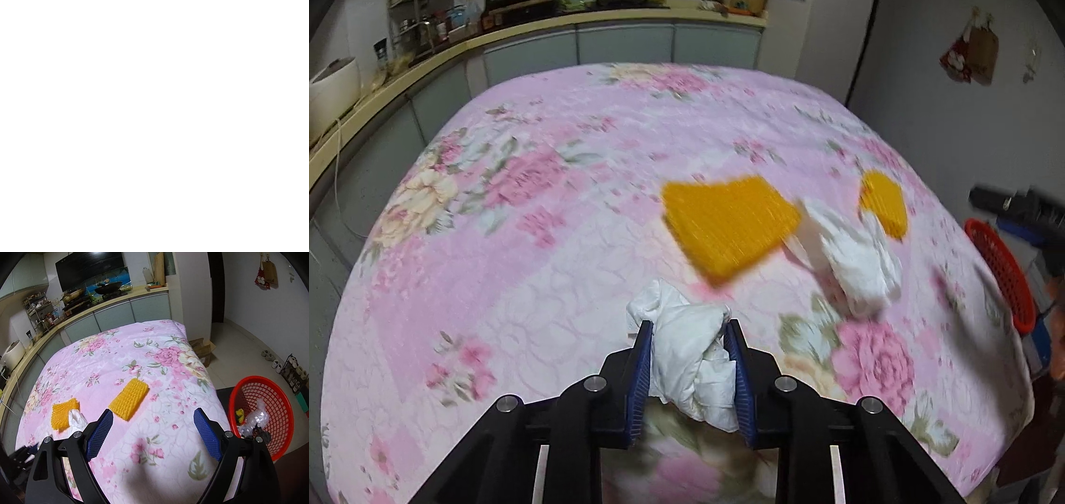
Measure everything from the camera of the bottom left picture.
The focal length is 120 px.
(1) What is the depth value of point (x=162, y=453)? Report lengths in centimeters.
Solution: 14.6 cm
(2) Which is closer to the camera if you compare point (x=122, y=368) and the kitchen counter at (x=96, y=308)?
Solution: point (x=122, y=368)
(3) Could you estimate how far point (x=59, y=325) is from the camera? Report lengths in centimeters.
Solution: 83.9 cm
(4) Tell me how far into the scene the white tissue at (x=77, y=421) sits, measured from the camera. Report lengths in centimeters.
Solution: 17.3 cm
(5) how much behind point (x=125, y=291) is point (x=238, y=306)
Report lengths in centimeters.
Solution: 19.5 cm
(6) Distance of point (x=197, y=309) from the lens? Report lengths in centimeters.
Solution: 86.4 cm
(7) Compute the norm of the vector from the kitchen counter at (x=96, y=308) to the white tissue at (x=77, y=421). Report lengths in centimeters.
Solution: 110.4 cm
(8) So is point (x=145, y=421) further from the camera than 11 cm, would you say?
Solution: yes
